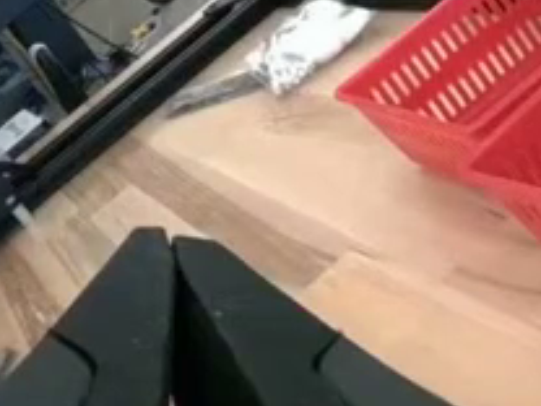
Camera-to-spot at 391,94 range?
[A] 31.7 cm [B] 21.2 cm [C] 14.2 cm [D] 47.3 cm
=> D
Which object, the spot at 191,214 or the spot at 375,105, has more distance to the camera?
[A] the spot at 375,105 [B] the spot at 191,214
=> B
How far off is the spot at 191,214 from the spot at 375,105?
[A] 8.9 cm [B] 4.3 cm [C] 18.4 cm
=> C
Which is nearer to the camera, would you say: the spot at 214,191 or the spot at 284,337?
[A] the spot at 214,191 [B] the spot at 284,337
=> B
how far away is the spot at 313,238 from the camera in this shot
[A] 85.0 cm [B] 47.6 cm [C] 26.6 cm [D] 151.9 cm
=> B
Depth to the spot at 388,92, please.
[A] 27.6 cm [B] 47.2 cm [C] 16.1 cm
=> B
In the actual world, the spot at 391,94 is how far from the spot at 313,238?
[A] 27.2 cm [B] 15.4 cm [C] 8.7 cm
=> C
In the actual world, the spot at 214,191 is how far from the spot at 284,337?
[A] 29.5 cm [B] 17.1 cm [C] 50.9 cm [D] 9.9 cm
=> C
